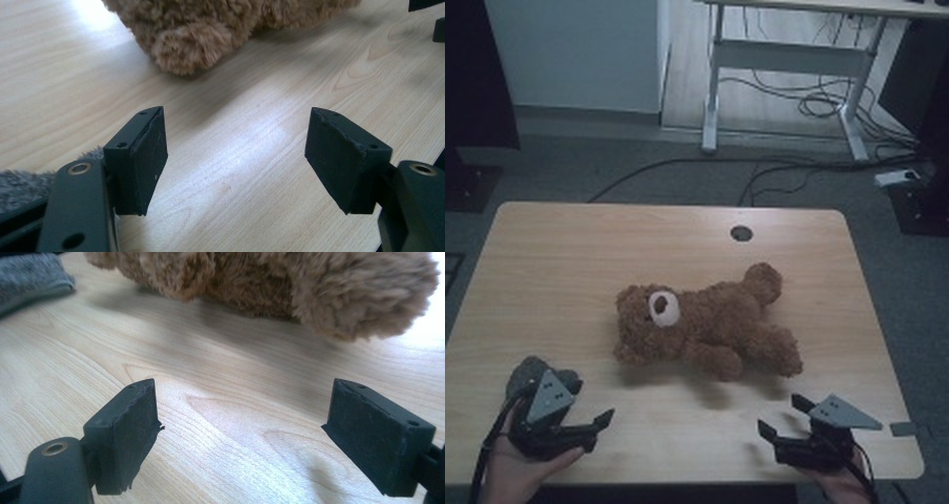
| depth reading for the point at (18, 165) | 0.18m. |
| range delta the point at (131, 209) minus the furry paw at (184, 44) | -0.13m. |
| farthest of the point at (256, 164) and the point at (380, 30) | The point at (380, 30). |
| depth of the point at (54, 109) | 0.21m. |
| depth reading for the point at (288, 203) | 0.16m. |
